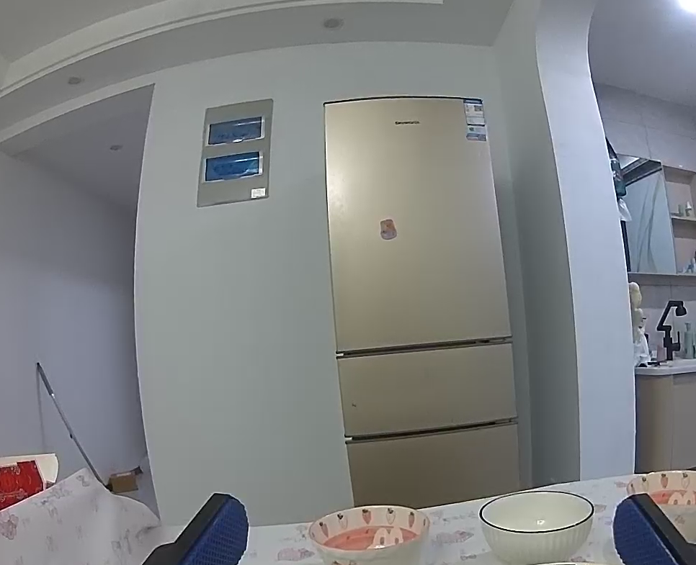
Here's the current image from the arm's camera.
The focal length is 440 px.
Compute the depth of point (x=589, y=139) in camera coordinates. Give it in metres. 1.4 meters
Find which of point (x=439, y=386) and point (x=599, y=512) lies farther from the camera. point (x=439, y=386)
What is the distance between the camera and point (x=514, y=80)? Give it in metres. 1.7 meters
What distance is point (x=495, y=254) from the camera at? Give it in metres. 1.3 meters
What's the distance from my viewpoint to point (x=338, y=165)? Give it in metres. 1.3 meters
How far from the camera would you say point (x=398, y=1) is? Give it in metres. 1.7 meters
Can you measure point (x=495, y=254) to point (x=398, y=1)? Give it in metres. 1.3 meters
